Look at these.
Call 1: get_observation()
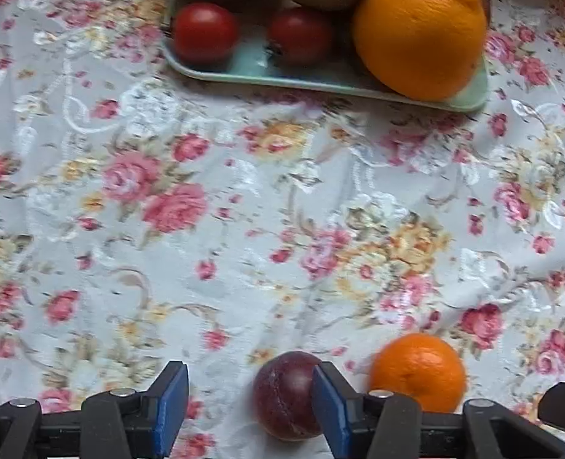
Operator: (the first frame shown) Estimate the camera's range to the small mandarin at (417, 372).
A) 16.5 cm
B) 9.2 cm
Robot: A)
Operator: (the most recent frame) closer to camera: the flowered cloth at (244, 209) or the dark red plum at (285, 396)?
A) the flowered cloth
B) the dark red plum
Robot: B)
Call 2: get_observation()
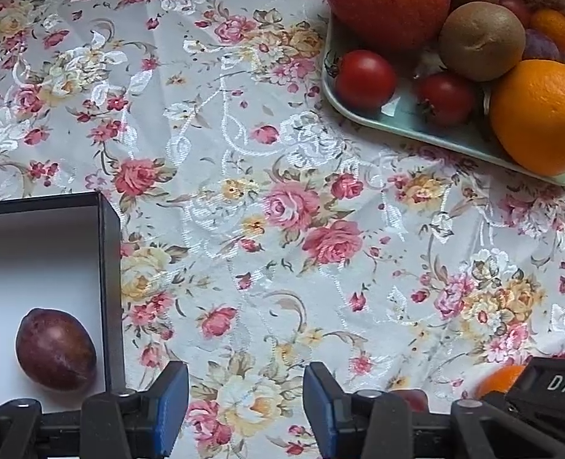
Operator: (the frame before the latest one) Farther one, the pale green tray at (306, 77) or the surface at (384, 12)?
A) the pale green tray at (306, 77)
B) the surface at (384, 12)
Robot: A)
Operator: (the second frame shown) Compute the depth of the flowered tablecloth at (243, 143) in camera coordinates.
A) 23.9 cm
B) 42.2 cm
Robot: A)
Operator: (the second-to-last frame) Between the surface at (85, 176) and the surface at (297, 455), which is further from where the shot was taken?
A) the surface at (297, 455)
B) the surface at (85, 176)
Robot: B)
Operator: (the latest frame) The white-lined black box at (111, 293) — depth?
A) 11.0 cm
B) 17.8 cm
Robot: B)
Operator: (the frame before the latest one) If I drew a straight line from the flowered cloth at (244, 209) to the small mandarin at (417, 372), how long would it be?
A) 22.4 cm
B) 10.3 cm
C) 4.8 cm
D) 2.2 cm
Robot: B)
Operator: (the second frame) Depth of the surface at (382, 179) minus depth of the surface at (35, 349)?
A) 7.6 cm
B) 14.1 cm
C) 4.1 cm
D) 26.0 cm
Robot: A)
